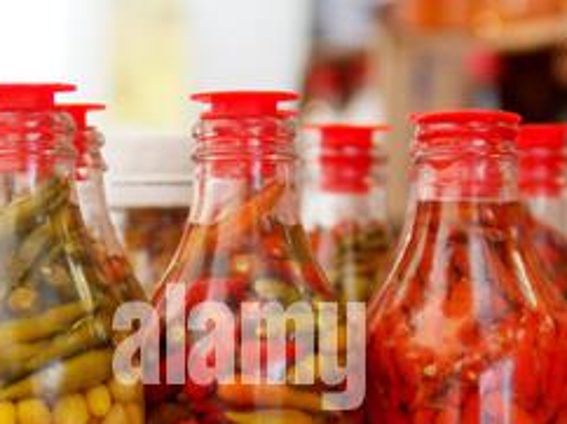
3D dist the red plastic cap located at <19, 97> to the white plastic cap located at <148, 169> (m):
0.171
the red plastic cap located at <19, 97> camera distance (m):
0.817
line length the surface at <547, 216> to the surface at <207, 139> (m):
0.212
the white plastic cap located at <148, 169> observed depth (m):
0.984
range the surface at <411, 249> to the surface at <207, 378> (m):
0.101
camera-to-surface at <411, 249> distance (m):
0.874
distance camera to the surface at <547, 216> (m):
1.012
